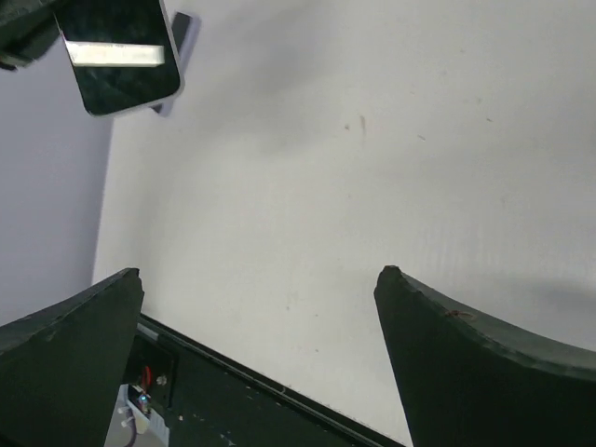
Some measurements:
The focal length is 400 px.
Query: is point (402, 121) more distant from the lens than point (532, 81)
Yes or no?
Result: yes
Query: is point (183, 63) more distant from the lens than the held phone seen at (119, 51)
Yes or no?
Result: yes
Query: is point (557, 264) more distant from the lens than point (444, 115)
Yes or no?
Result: no
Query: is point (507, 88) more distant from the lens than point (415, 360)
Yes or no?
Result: yes
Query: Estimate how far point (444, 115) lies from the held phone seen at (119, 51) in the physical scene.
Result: approximately 22.5 centimetres
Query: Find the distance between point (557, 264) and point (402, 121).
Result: approximately 14.3 centimetres
